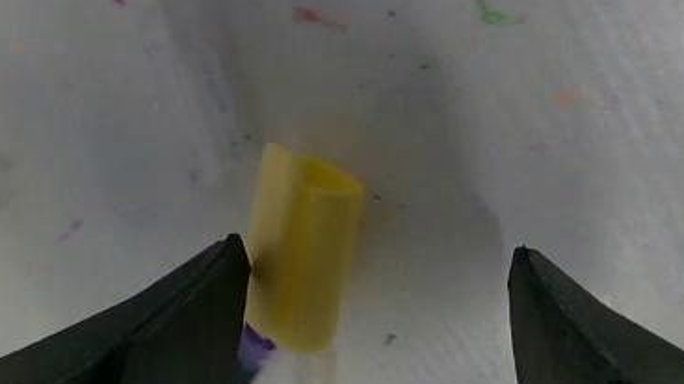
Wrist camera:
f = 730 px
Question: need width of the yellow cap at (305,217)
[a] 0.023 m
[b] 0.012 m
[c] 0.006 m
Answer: a

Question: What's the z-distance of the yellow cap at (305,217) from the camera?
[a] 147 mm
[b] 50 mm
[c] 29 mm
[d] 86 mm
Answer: a

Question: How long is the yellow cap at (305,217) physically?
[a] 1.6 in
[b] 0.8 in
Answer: a

